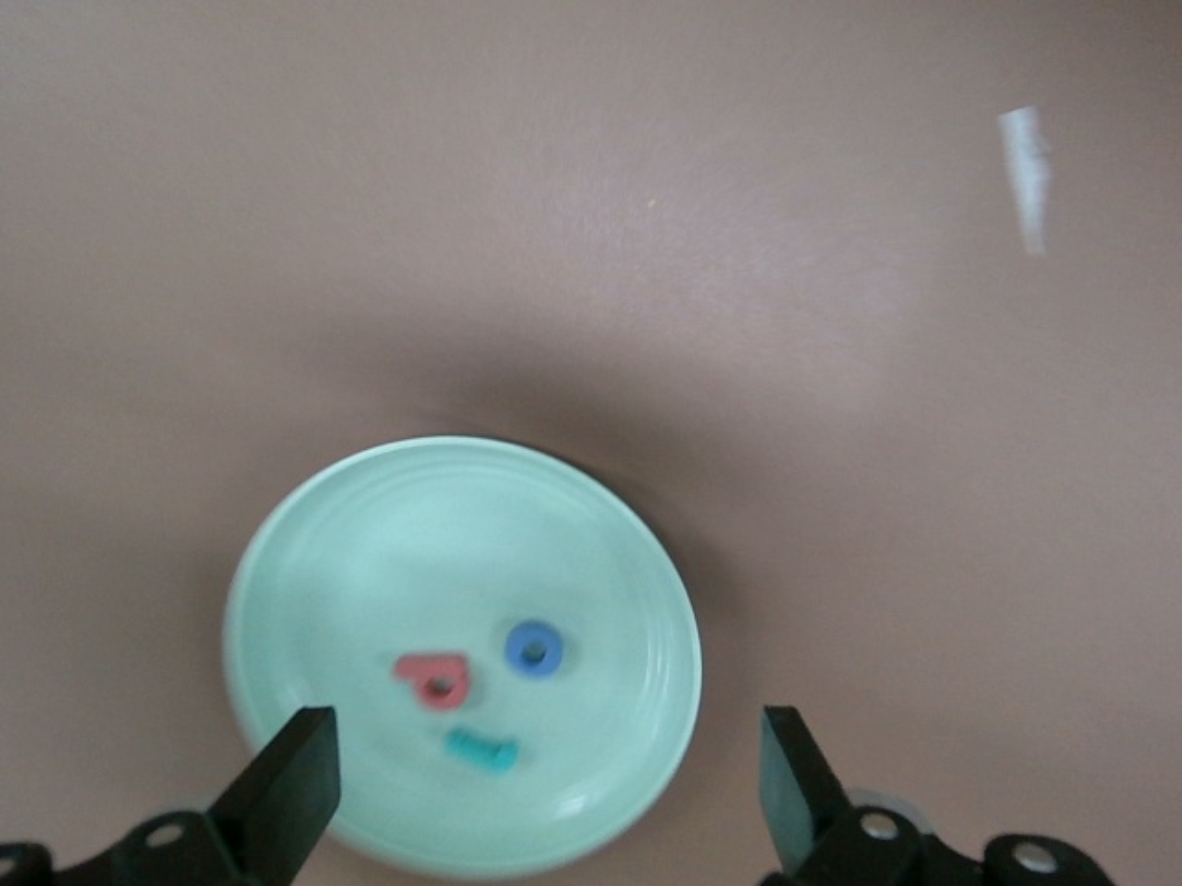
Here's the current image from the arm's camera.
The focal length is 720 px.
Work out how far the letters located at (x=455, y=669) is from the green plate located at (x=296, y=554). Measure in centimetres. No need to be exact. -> 9 centimetres
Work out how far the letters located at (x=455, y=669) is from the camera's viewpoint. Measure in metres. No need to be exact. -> 0.32 metres
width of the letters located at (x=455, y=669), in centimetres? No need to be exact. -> 3 centimetres
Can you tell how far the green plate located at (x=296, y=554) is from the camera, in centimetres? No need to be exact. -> 31 centimetres
